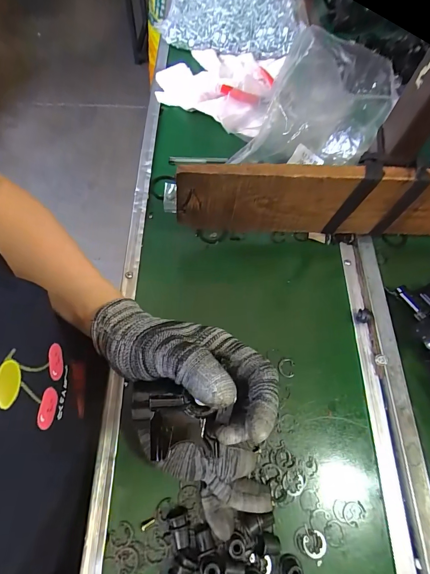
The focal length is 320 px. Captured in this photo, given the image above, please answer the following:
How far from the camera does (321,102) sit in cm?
32.0

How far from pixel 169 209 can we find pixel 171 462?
0.908 feet

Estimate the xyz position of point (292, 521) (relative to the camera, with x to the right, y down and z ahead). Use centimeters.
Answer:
(6.8, 20.4, 28.0)

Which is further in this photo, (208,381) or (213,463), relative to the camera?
(213,463)

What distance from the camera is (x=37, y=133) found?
135.1cm

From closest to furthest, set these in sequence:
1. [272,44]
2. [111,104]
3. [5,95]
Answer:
[272,44]
[5,95]
[111,104]

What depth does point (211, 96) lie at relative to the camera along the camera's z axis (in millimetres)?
453

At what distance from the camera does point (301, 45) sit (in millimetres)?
272

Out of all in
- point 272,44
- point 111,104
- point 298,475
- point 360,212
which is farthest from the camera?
point 111,104

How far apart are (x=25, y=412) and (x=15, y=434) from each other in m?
0.012

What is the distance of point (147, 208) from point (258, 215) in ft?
0.497

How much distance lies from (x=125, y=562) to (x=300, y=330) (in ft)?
1.564

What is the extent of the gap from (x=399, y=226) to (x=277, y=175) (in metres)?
0.159

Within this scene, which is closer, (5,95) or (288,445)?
(288,445)

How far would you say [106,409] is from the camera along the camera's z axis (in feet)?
1.005

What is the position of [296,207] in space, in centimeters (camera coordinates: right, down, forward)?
(8.1, -7.9, 31.9)

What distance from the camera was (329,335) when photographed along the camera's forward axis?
62.8 centimetres

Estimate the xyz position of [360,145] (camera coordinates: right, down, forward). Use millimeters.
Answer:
(143, -140, 316)

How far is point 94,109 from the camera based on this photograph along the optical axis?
1.479 m

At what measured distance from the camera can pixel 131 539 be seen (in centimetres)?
27.0

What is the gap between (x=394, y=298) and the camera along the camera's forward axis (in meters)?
0.350

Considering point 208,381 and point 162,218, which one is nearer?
point 208,381

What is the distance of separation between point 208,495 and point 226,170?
0.283m
